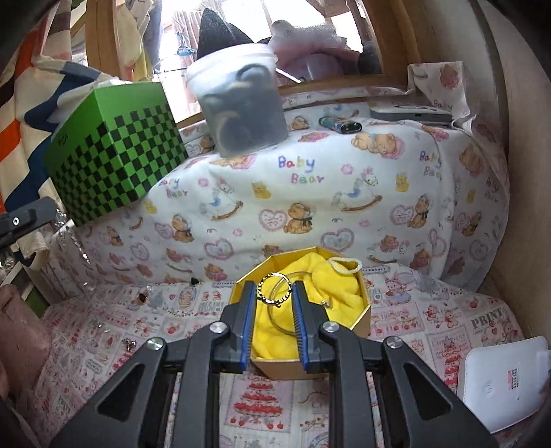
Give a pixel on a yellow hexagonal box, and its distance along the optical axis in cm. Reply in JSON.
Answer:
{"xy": [365, 312], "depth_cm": 12.9}

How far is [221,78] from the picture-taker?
0.144m

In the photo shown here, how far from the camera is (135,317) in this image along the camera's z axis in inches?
9.16

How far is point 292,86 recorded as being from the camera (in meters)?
0.259

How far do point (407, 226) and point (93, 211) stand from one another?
37.2cm

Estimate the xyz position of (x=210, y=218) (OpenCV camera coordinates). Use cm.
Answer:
(-6.7, -1.5, 21.4)

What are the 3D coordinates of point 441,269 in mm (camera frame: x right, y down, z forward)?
(192, 43, 184)

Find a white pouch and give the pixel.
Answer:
[503, 379]

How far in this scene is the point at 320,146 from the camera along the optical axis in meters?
0.162

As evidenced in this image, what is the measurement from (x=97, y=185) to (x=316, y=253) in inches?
10.14

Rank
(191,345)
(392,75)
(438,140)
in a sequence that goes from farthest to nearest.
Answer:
(392,75)
(438,140)
(191,345)

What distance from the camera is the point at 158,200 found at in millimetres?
205

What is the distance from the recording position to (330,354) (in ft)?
0.222

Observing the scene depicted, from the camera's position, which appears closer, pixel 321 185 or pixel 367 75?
pixel 321 185

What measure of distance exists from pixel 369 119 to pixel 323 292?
0.574 feet

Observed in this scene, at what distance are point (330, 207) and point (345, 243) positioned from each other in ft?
0.161

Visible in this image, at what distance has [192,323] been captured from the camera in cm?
21.3

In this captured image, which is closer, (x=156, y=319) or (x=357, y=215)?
(x=357, y=215)

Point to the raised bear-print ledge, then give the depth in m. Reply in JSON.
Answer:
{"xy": [310, 193], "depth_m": 0.181}

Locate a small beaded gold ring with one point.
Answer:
[272,275]

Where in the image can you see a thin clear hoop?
(270, 317)

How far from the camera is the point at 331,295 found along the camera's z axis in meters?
0.170
